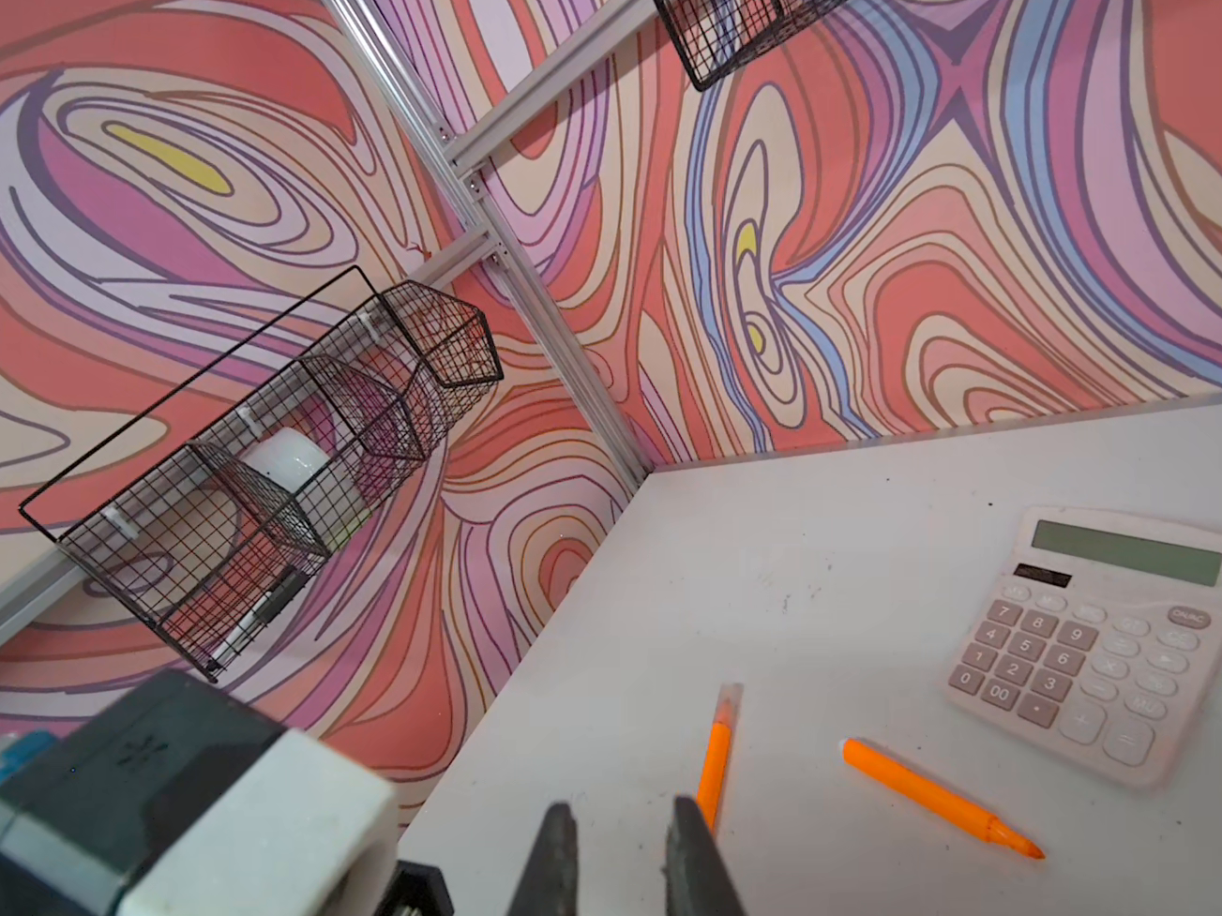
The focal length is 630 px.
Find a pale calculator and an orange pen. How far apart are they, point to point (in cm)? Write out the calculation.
Pale calculator: pixel (1090, 653), depth ≈ 37.0 cm
Orange pen: pixel (914, 786), depth ≈ 37.7 cm
Gap across the image ≈ 12.6 cm
Depth gap = 37.7 − 37.0 = 0.7 cm
Total distance = √(gap across the image² + depth gap²) = √(12.6² + 0.7²) = 12.6 cm
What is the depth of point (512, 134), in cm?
72.6
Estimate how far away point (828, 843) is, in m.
0.391
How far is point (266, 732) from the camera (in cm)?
9.7
